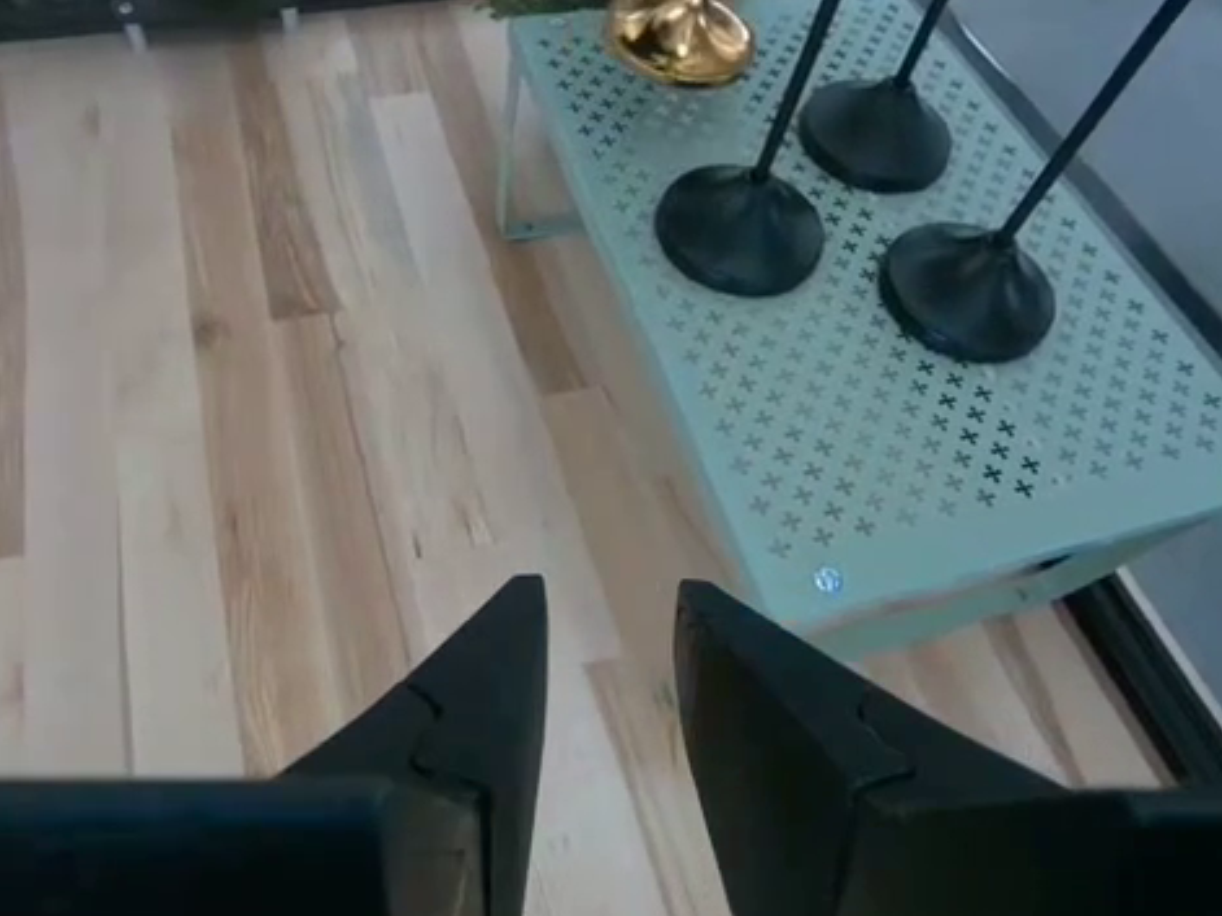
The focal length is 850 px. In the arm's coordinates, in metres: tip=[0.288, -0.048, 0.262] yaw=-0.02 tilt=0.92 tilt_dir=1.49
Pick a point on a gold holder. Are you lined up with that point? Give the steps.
Gold holder: pixel (678, 37)
Going straight down, the gripper lands at: (502, 873)
Offset right in the picture ≈ 0.062 m
Offset up in the picture ≈ 0.319 m
Picture right, in the arm's axes = (cos(yaw), sin(yaw)) = (cos(-0.02), sin(-0.02)) = (1.000, -0.020)
Picture up, in the arm's axes = (-sin(yaw), cos(yaw)) = (0.020, 1.000)
Move = offset right × picture right + offset up × picture up = 0.062 × (1.000, -0.020) + 0.319 × (0.020, 1.000) = (0.068, 0.318) m
Target = tip + move = (0.288, -0.048) + (0.068, 0.318) = (0.356, 0.270) m
Distance to move = √(0.068² + 0.318²) = 0.325 m
Lined up (within 0.02 m)? 0.325 ≥ 0.02, so no
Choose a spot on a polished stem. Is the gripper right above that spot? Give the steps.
Polished stem: pixel (1031, 203)
Going straight down, the gripper lands at: (502, 873)
Offset right in the picture ≈ 0.171 m
Offset up in the picture ≈ 0.194 m
Picture right, in the arm's axes = (cos(yaw), sin(yaw)) = (cos(-0.02), sin(-0.02)) = (1.000, -0.020)
Picture up, in the arm's axes = (-sin(yaw), cos(yaw)) = (0.020, 1.000)
Move = offset right × picture right + offset up × picture up = 0.171 × (1.000, -0.020) + 0.194 × (0.020, 1.000) = (0.175, 0.191) m
Target = tip + move = (0.288, -0.048) + (0.175, 0.191) = (0.463, 0.143) m
Distance to move = √(0.175² + 0.191²) = 0.259 m
Lined up (within 0.02 m)? 0.259 ≥ 0.02, so no
